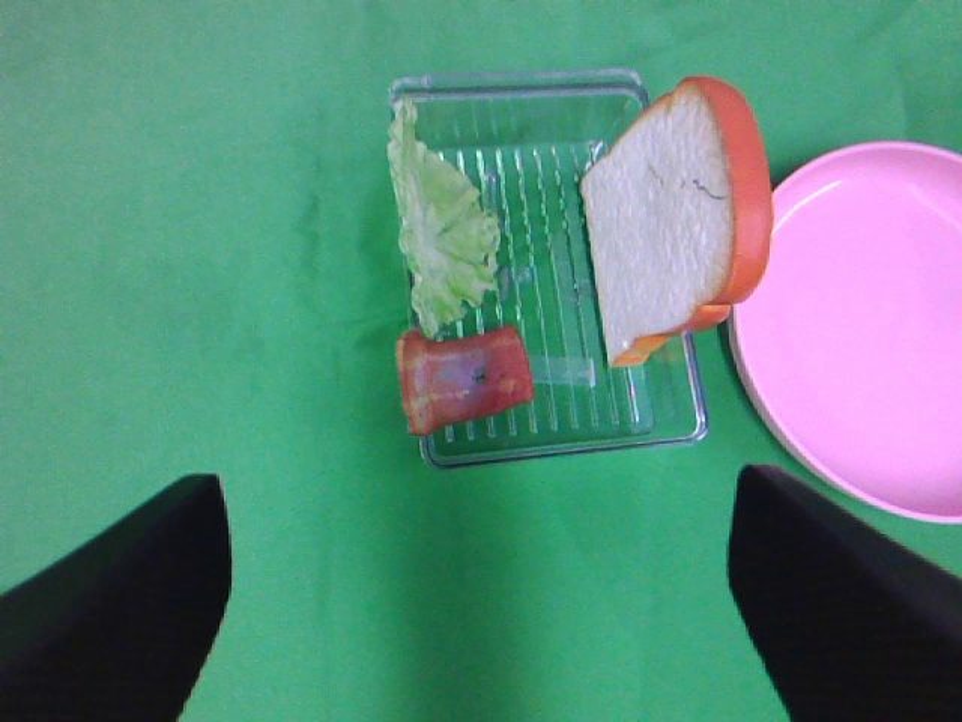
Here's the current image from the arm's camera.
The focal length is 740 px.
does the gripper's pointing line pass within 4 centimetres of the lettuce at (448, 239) yes
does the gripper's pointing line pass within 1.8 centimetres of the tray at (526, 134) no
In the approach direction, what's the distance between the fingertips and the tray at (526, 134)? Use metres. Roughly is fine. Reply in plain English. Along the tool axis, the tray at (526, 134) sits beyond the tool tip by 0.32 metres.
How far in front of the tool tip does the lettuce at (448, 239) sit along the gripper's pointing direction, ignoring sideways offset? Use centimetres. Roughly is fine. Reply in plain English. The approach-axis offset between the TCP and the lettuce at (448, 239) is 28 centimetres.
